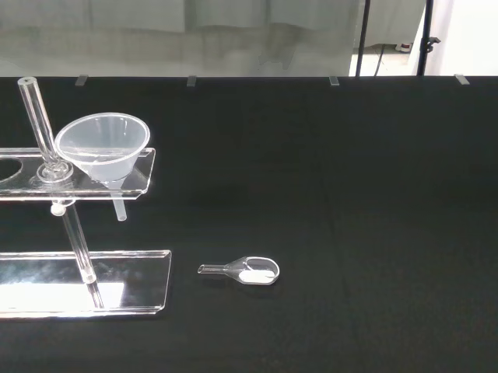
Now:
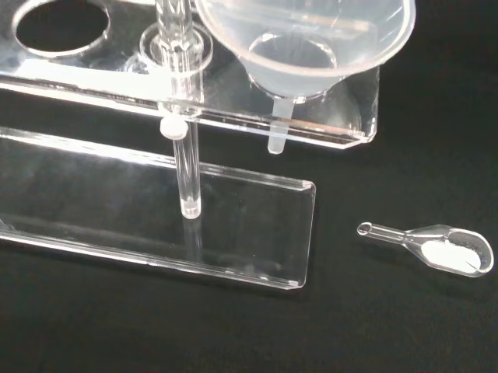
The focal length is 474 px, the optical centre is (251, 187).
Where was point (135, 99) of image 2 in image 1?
[37, 193]
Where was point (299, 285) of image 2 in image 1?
[161, 307]
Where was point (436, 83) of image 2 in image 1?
[249, 184]
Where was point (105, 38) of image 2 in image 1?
[19, 172]
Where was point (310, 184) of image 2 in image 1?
[168, 251]
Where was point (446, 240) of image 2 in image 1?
[247, 265]
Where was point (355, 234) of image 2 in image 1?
[197, 274]
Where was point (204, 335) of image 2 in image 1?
[100, 347]
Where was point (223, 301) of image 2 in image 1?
[112, 327]
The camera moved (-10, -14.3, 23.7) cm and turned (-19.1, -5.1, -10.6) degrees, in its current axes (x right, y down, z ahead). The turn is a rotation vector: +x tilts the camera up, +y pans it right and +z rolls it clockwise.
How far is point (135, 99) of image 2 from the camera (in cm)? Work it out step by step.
Match in image 1: (37, 193)
Lens distortion: small
Without the rotation = (37, 193) rotated by (19.1, 5.1, 10.6) degrees = (91, -5)
Disparity in y = -5 - 99 = -104 px
Pixels from centre = -5 - 187 = -192 px
Depth = (focal length * move down - pixels from centre * move ahead) / disparity = (474 * (-14.3) - (-192) * 23.7) / (-104) = (-6778.2 - (-4550.4)) / (-104) = -2227.8 / (-104) = 21.4 cm
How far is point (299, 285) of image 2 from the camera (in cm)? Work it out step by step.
Match in image 1: (161, 307)
Lens distortion: small
Without the rotation = (161, 307) rotated by (19.1, 5.1, 10.6) degrees = (200, 133)
Disparity in y = 133 - 285 = -152 px
Pixels from centre = 133 - 187 = -54 px
Depth = (focal length * move down - pixels from centre * move ahead) / disparity = (474 * (-14.3) - (-54) * 23.7) / (-152) = (-6778.2 - (-1279.8)) / (-152) = -5498.4 / (-152) = 36.2 cm
